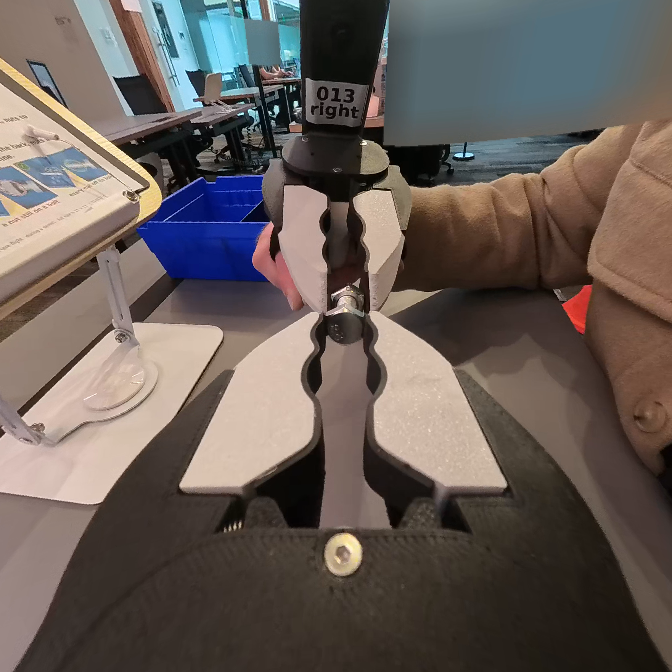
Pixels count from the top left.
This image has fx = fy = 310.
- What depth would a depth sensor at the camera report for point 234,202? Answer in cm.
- It's 62.4 centimetres away.
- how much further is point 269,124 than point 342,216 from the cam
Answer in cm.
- Close to 332.6 centimetres.
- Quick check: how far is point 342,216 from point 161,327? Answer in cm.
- About 32.9 centimetres.
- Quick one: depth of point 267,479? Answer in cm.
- About 6.4 centimetres from the camera.
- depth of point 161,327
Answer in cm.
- Somewhere near 42.9 centimetres.
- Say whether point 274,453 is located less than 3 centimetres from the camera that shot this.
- nope
